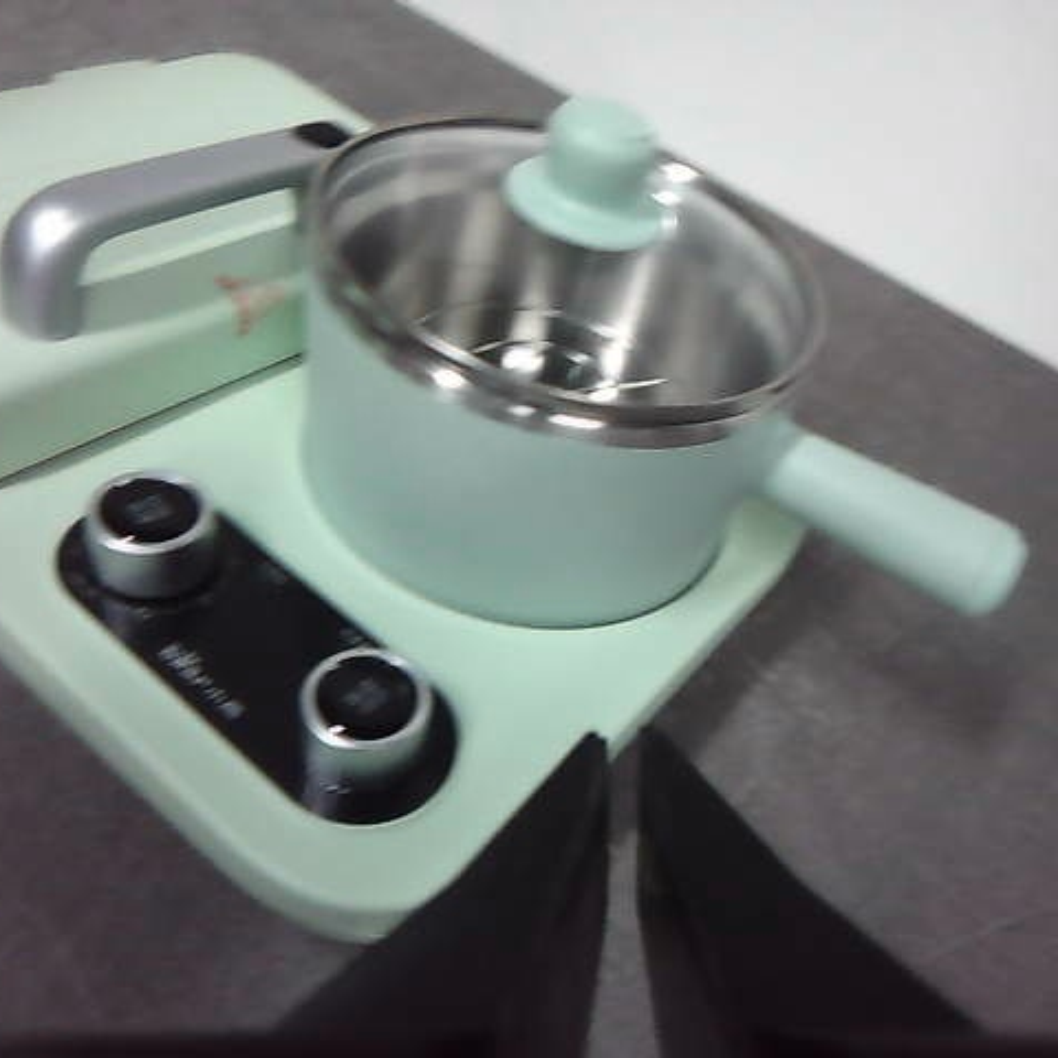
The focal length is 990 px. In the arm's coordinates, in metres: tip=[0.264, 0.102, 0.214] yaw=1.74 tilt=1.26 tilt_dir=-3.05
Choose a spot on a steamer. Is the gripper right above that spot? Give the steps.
Steamer: pixel (536, 422)
Where the gripper would land: below the picture
Offset right in the picture ≈ -0.012 m
Offset up in the picture ≈ 0.137 m
Picture right, in the arm's axes = (cos(yaw), sin(yaw)) = (cos(1.74), sin(1.74)) = (-0.168, 0.986)
Picture up, in the arm's axes = (-sin(yaw), cos(yaw)) = (-0.986, -0.168)
Move = offset right × picture right + offset up × picture up = -0.012 × (-0.168, 0.986) + 0.137 × (-0.986, -0.168) = (-0.133, -0.035) m
Goal = tip + move = (0.264, 0.102) + (-0.133, -0.035) = (0.131, 0.067) m
Length of the move = √((-0.133)² + (-0.035)²) = 0.138 m
Lined up (within 0.02 m)? 0.138 ≥ 0.02, so no
